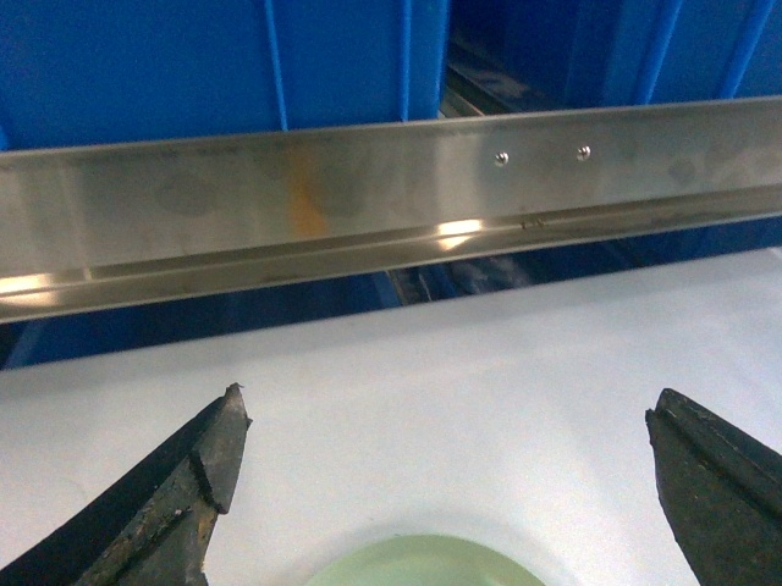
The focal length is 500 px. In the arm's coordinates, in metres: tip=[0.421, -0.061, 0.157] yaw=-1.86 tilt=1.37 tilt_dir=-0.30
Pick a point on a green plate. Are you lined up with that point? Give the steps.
Green plate: pixel (411, 565)
Going straight down, the gripper lands: below the picture
Offset right in the picture ≈ 0.001 m
Offset up in the picture ≈ 0.046 m
Picture right, in the arm's axes = (cos(yaw), sin(yaw)) = (cos(-1.86), sin(-1.86)) = (-0.285, -0.958)
Picture up, in the arm's axes = (-sin(yaw), cos(yaw)) = (0.958, -0.285)
Move = offset right × picture right + offset up × picture up = 0.001 × (-0.285, -0.958) + 0.046 × (0.958, -0.285) = (0.044, -0.014) m
New position = tip + move = (0.421, -0.061) + (0.044, -0.014) = (0.465, -0.075) m
Length of the move = √(0.044² + (-0.014)²) = 0.046 m
Lined up (within 0.02 m)? 0.046 ≥ 0.02, so no
